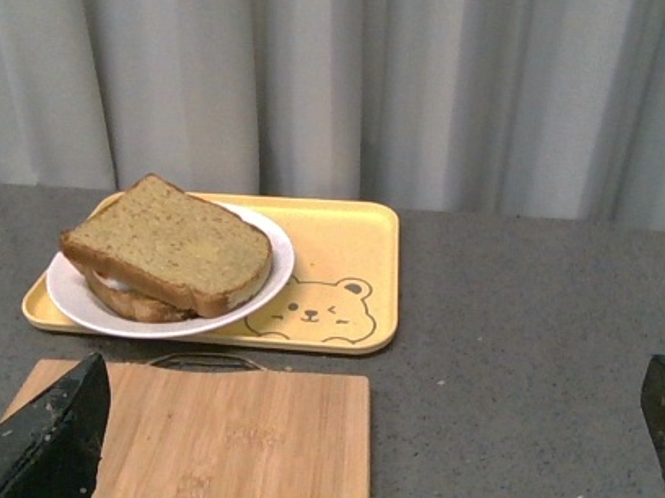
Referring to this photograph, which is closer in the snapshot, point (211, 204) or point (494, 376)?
point (494, 376)

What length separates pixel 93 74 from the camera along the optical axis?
0.678 m

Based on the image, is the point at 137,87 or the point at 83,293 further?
the point at 137,87

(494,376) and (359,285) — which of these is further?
(359,285)

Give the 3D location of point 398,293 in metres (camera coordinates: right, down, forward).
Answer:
(0.058, 0.040, 0.583)

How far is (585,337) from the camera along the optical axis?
0.535 meters

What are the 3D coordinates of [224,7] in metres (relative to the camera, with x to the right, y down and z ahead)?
(-0.104, -0.233, 0.612)

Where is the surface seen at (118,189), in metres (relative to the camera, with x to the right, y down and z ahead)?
(-0.257, -0.071, 0.766)

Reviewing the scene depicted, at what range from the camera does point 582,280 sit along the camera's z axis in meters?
0.605

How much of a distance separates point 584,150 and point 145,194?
43.7 centimetres

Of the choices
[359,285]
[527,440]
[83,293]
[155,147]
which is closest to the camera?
[527,440]

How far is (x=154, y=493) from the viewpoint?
0.380 m

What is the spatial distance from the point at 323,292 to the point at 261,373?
0.128 meters

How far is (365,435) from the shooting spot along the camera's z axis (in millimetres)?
419

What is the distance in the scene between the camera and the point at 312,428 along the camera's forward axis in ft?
1.387

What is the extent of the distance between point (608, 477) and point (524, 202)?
1.223ft

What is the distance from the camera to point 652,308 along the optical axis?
57.3cm

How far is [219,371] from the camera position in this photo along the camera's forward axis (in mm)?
490

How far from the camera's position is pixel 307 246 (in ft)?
2.105

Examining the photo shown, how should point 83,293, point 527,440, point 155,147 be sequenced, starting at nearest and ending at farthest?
point 527,440, point 83,293, point 155,147

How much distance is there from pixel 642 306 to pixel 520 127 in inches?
9.08

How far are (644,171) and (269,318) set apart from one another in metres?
0.443

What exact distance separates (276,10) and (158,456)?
1.426 feet
